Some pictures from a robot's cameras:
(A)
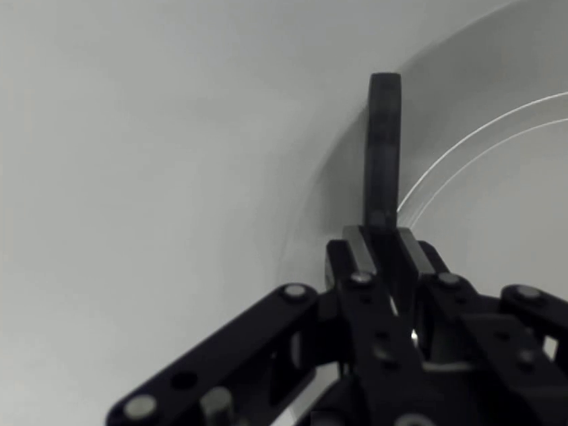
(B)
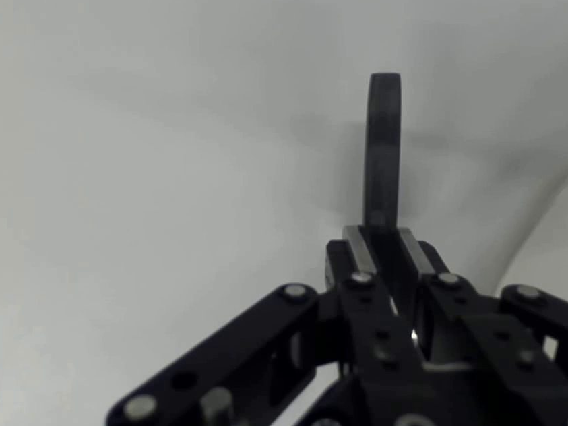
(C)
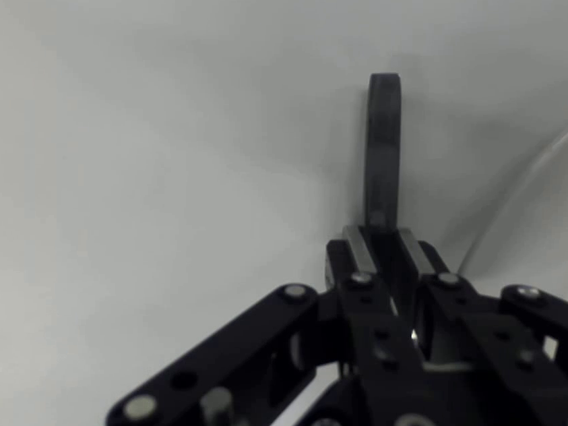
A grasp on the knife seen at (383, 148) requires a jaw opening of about 0.5 inches.
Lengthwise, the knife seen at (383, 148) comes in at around 2.1 inches.
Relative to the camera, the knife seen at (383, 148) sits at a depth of 6.2 inches.
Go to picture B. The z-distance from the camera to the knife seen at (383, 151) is 6.3 inches.
